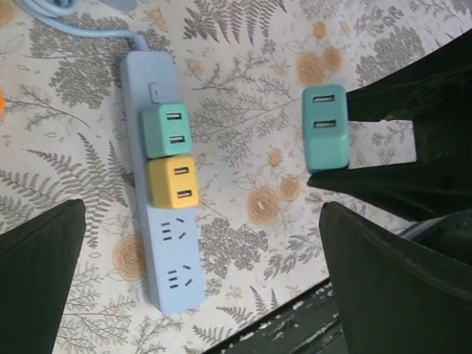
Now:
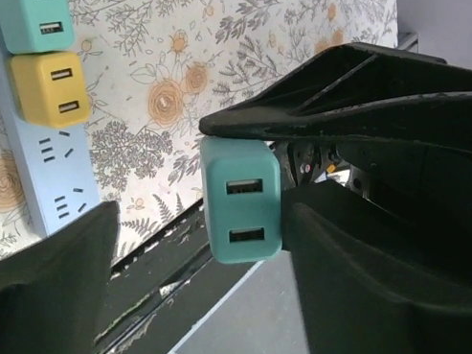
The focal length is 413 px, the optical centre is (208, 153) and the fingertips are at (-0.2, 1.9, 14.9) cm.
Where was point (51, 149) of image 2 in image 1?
[169, 230]
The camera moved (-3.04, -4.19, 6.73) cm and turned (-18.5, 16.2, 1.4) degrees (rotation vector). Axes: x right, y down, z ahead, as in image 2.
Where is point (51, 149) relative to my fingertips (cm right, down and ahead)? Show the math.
Same point in image 1: (169, 230)
Lens distortion: small
Corrected for the turn = (169, 230) rotated by (18.5, -16.2, -1.4) degrees = (45, 98)
Shift in y = 98 − 149 = -51 px
Pixels from centre = 98 − 153 = -55 px
Depth = (focal length × move down − pixels from centre × move ahead) ÷ shift = (413 × (-4.19) − (-55) × 6.73) ÷ (-51) = (-1730.47 − (-370.15)) ÷ (-51) = -1360.32 ÷ (-51) = 26.7 cm
Right of the camera = (x − centre x) × depth ÷ focal length = (51 − 208) × 26.7 ÷ 413 = -10.1 cm
Down from the camera = (y − centre y) × depth ÷ focal length = (149 − 153) × 26.7 ÷ 413 = -0.3 cm
From the fingertips = (right, down, depth) − fingertips = (-10.1, -0.3, 26.7) − (-0.2, 1.9, 14.9) = (-9.9, -2.2, 11.8) cm
Is that point where the fingertips would close? no
